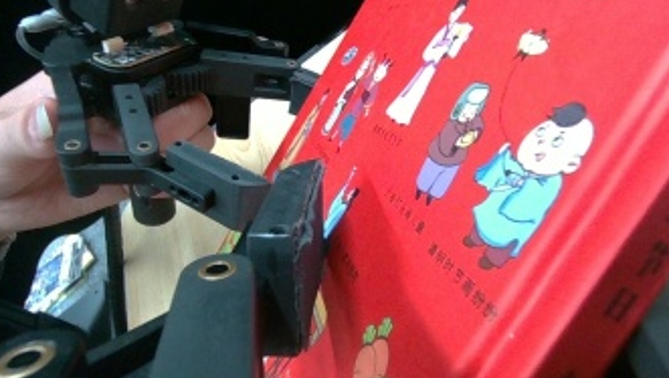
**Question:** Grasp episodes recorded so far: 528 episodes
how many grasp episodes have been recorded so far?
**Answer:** 528 episodes

**Question:** Compute the norm of the vector from point (174, 29) to the book at (544, 77). I need it in cm.
**Answer:** 19.9

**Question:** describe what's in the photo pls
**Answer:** A hand is near a black jointed gripper mechanism, next to a red illustrated book cover, with a light wooden surface behind.

**Question:** Report the depth value at the book at (544, 77). I need it in cm.
**Answer:** 6.2

**Question:** Distance from point (417, 148) to point (385, 104)? I need it in cm.
**Answer:** 3.4

**Question:** What's the depth to point (385, 104)? I need it in cm.
**Answer:** 11.6

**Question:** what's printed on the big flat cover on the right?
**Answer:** It has cartoon people, some carrots and lines of small dark characters printed on it.

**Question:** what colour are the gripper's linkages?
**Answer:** The gripper's linkages are black.

